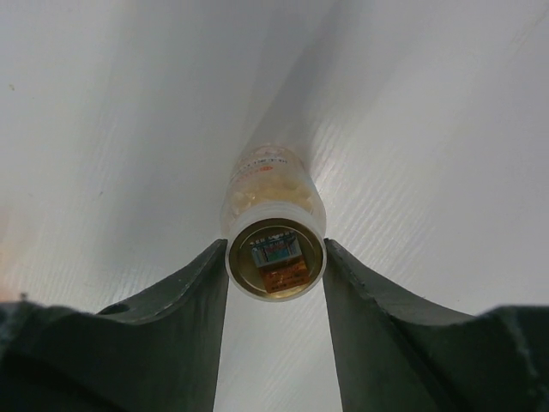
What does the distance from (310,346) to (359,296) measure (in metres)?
0.21

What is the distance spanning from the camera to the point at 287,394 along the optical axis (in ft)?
0.95

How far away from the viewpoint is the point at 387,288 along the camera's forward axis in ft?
0.29

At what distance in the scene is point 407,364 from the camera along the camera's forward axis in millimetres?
56

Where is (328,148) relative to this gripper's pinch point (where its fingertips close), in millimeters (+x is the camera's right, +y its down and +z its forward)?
(33, -54, 61)

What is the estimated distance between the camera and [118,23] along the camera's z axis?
7.07 inches

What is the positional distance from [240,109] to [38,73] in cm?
11.5

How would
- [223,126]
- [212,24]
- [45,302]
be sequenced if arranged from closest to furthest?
1. [212,24]
2. [223,126]
3. [45,302]

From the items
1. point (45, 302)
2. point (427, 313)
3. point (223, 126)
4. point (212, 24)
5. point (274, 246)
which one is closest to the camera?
point (427, 313)

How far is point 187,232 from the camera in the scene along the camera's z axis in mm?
228

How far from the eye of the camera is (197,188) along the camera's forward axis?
217mm

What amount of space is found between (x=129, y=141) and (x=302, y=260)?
139 millimetres

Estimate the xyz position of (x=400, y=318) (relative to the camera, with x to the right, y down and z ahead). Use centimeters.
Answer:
(2.3, 2.1, 6.4)

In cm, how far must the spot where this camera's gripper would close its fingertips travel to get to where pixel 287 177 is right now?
3.2

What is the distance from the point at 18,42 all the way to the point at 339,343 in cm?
22.2

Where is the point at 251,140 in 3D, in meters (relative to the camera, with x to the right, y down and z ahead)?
(-0.016, -0.042, 0.206)

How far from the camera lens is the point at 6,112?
0.19 m

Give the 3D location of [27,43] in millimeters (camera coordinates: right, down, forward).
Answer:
(-137, -90, 181)

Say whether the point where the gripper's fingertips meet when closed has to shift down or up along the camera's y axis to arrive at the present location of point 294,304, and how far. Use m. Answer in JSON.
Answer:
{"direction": "down", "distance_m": 0.056}

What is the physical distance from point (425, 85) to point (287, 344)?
21.2 centimetres

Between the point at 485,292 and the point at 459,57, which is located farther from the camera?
the point at 485,292

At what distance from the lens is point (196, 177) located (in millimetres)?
214

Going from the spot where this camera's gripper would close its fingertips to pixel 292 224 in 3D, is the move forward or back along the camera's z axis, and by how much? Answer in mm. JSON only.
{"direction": "back", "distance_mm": 26}

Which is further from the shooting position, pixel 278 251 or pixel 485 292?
pixel 485 292

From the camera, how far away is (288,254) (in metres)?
0.13

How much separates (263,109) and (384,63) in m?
0.07
